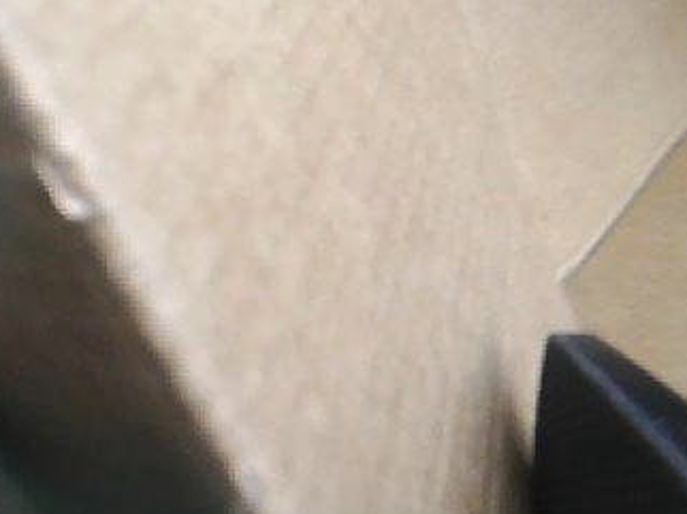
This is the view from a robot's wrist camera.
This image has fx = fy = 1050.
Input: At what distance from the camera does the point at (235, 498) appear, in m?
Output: Approximately 0.085 m
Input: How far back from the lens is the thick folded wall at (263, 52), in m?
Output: Approximately 0.097 m
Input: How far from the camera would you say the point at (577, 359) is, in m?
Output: Approximately 0.113 m
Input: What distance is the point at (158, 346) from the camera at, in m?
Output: Approximately 0.079 m
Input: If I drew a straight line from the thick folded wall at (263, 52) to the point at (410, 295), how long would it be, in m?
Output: Approximately 0.032 m
